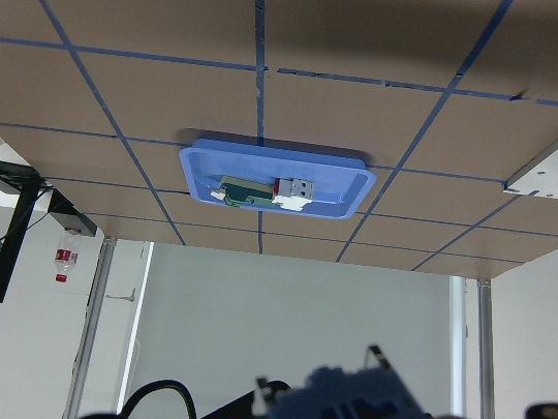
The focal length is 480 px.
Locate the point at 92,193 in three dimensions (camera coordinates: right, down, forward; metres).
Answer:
(-0.433, -0.036, 1.116)

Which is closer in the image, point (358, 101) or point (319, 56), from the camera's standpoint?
point (319, 56)

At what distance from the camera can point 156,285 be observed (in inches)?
97.40

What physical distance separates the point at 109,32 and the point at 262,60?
18.2 centimetres

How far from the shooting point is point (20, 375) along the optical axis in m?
2.40

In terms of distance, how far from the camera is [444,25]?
1.621 ft

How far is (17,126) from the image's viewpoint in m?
0.82

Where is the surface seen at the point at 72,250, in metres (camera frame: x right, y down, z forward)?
(-0.631, 0.127, 1.472)

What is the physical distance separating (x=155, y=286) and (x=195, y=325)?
11.64 inches

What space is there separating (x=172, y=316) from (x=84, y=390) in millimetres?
1059

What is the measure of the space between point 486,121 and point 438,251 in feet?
2.24

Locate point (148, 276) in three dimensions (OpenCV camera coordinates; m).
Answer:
(-0.678, 0.349, 2.490)

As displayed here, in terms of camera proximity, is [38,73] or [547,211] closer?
[38,73]

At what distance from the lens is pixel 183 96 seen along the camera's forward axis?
677 millimetres

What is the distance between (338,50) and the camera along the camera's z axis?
1.803 ft

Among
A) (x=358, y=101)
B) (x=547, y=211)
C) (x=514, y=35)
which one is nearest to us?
(x=514, y=35)

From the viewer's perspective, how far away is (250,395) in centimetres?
27.8

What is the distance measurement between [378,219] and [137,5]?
2.372ft

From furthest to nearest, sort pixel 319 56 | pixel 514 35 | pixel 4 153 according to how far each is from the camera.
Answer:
pixel 4 153 → pixel 319 56 → pixel 514 35

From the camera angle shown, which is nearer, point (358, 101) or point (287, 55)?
point (287, 55)

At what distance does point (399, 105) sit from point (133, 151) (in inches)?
19.08

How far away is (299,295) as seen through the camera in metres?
2.41

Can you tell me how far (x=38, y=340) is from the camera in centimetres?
244.1
